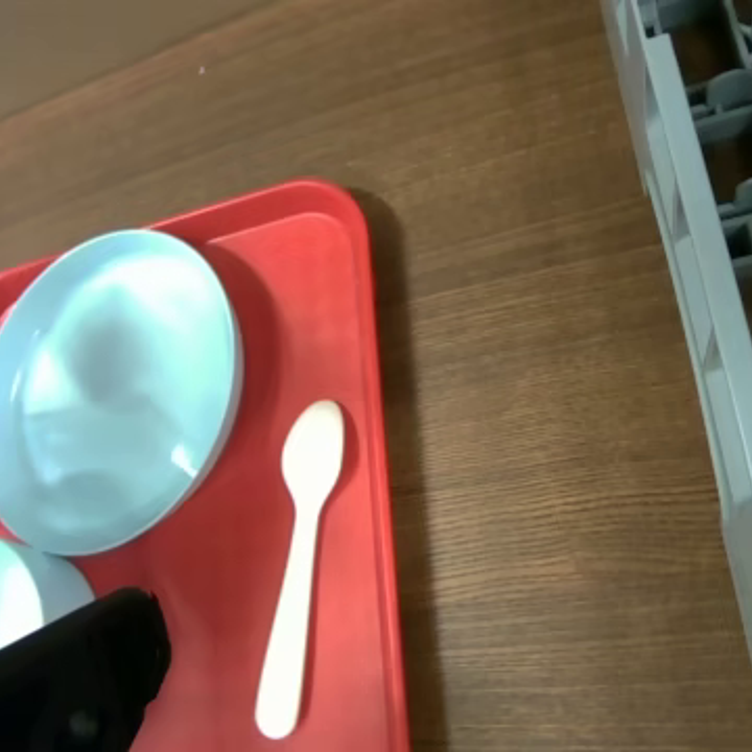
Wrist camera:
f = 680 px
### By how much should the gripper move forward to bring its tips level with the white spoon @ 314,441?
About 219 millimeters.

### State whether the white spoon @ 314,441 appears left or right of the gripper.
Left, judging by the image.

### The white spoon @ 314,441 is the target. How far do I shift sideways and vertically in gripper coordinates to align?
It's 82 millimeters to the left and 98 millimeters down in the gripper's frame.

